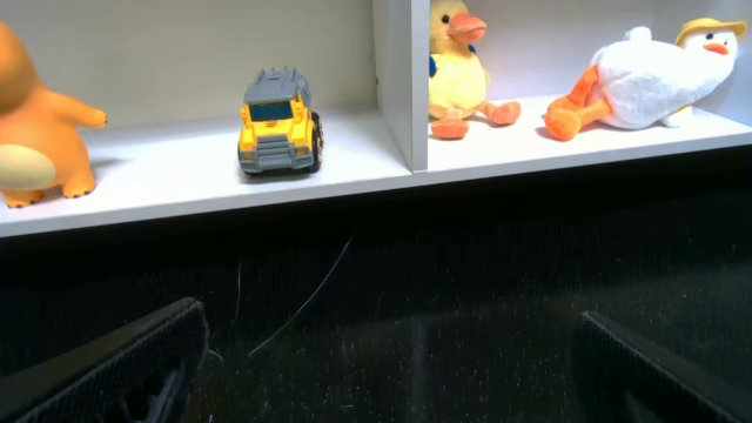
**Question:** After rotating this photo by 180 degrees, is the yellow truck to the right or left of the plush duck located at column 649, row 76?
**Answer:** right

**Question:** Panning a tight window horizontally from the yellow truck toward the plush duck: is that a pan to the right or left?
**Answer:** right

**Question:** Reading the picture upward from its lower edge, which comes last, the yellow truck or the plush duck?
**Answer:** the plush duck

